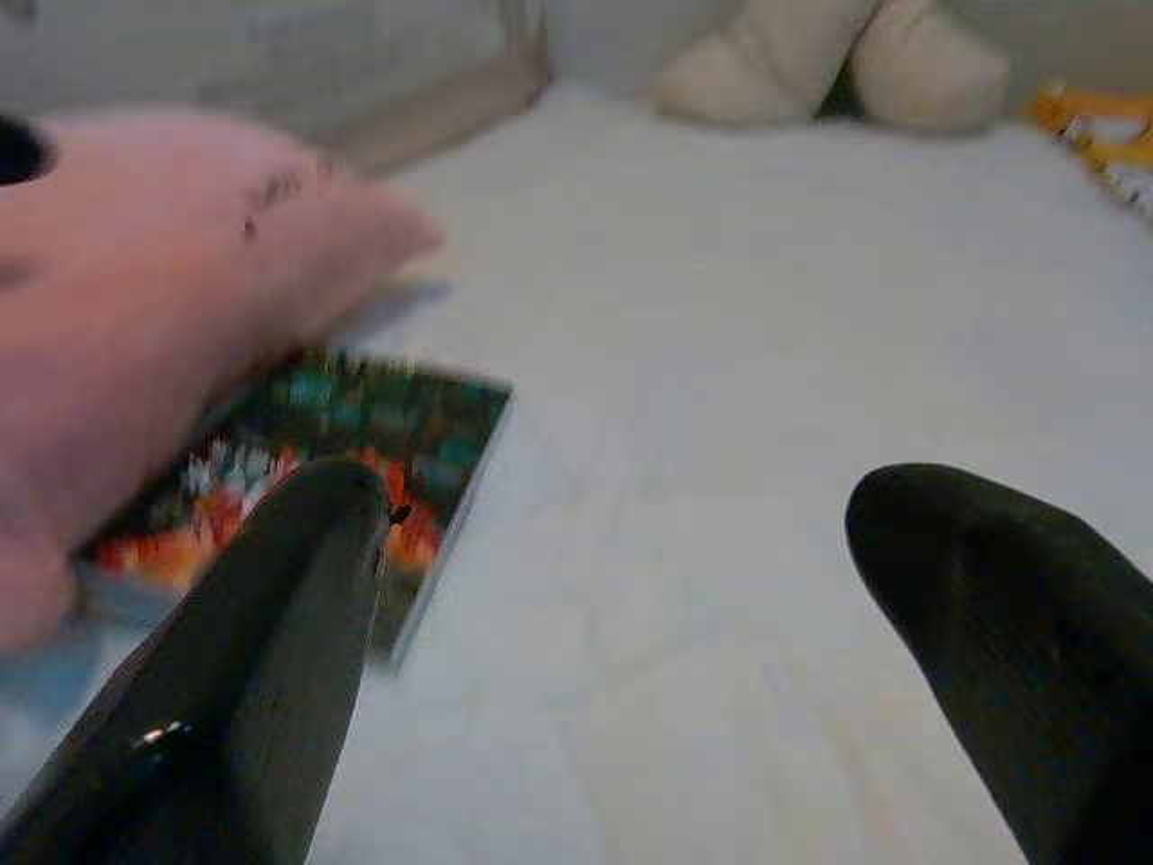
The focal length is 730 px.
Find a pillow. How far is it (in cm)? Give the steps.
Position in the image: (926, 76)
Edges: (867, 30), (986, 125)
Size in the image = √((986 - 867)² + (125 - 30)²) = 152 px
Physical size ≈ 19.9 cm
Depth = focal length · physical size / size in the image = 730 · 19.9 / 152 = 95.6 cm
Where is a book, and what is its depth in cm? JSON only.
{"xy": [422, 424], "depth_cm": 40.3}
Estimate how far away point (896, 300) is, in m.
0.575
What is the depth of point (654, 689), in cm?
28.9
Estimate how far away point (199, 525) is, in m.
0.327
